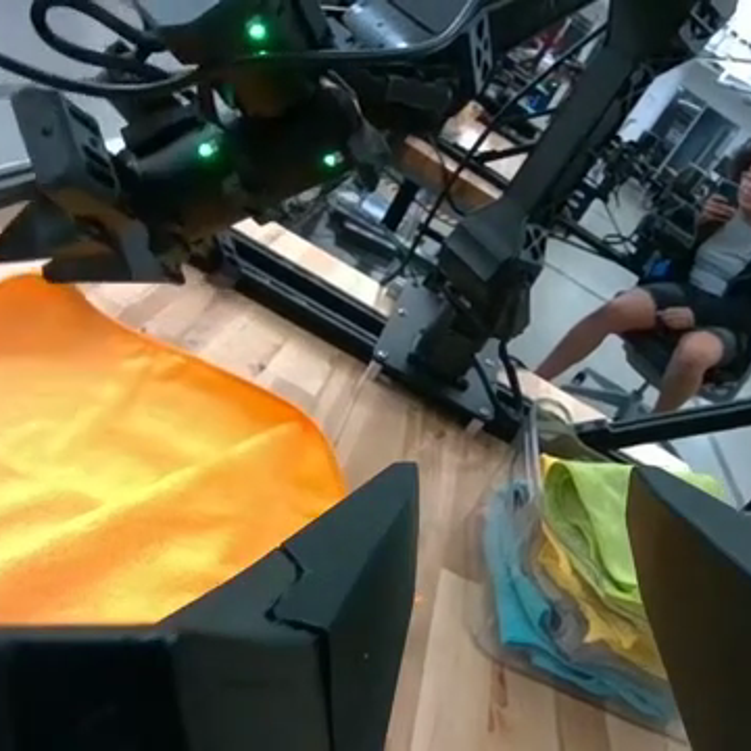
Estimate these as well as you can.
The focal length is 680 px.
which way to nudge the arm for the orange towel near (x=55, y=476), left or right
Left.
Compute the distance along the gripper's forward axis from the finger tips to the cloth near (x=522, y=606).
25.7 centimeters.
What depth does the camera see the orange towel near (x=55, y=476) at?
35.4 centimeters.
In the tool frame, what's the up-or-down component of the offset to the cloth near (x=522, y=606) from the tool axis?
22.4 centimeters down.
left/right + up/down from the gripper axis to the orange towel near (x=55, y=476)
23.2 centimeters left, 11.3 centimeters down.
